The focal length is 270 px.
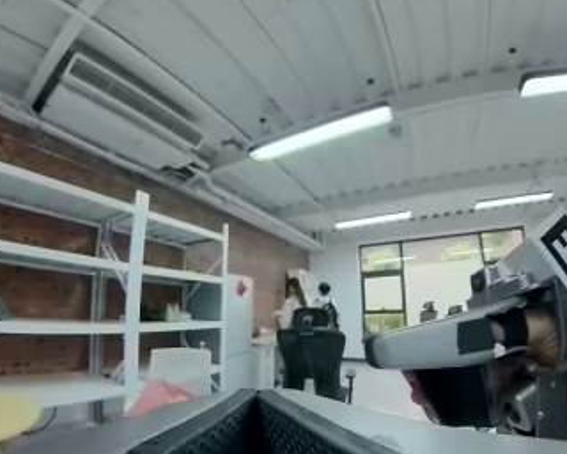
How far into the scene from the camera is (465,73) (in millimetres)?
1873

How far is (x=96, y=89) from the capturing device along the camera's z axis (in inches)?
59.22

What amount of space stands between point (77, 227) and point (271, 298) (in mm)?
3313

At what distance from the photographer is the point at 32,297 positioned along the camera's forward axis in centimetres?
143.6

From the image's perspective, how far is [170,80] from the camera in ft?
6.072

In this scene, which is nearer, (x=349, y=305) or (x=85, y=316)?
(x=85, y=316)

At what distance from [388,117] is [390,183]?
6.779ft

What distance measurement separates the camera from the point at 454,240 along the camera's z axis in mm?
5067

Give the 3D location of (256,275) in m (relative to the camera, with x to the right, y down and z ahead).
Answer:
(-0.434, 0.782, 4.219)

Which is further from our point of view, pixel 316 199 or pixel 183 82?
pixel 316 199

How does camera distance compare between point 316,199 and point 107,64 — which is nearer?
point 107,64

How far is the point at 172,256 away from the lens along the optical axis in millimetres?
2741

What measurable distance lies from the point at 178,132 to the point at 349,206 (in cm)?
280.8

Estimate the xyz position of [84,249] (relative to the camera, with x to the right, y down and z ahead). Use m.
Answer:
(-1.678, 0.153, 1.894)

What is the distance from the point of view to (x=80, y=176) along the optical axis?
1.974 metres

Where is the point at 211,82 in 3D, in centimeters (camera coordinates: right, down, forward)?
(-54.9, -117.6, 199.9)

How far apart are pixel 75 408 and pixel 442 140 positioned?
4362 millimetres

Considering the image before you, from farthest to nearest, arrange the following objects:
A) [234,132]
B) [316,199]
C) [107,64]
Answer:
[316,199] → [234,132] → [107,64]

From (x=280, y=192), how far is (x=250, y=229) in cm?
78.8

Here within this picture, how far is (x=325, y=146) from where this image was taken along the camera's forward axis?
296.9 centimetres

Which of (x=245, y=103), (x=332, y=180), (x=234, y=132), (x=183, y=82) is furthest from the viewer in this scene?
(x=332, y=180)

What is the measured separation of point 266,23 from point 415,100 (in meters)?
1.284

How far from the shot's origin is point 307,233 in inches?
231.85
